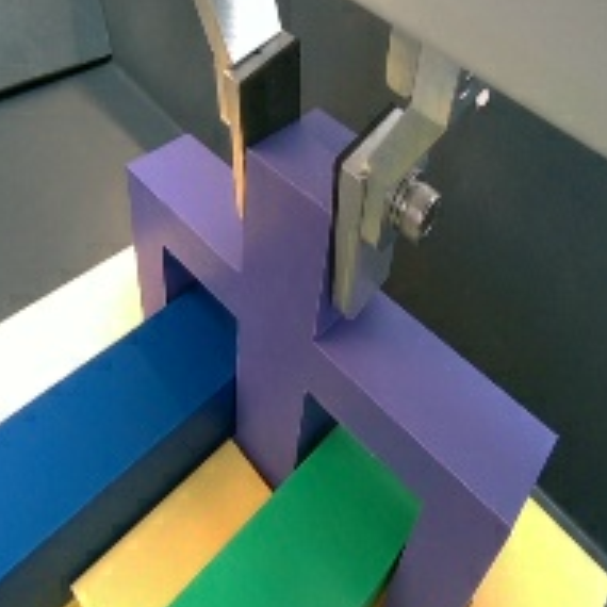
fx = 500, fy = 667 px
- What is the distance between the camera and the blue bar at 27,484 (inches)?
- ~5.7in.
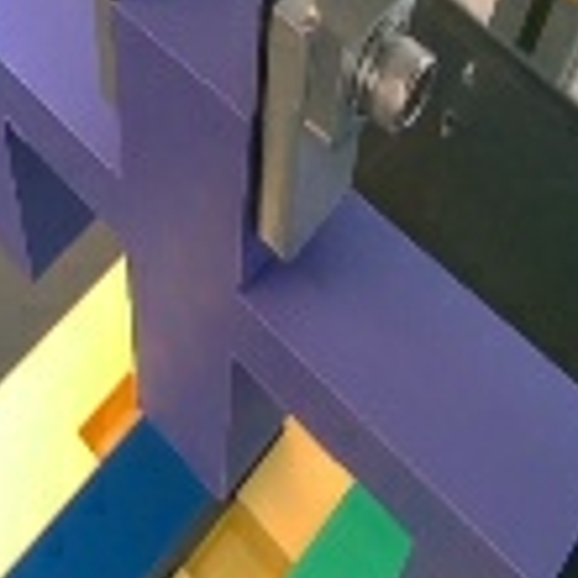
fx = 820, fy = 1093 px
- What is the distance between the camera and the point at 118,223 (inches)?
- ~6.7in.
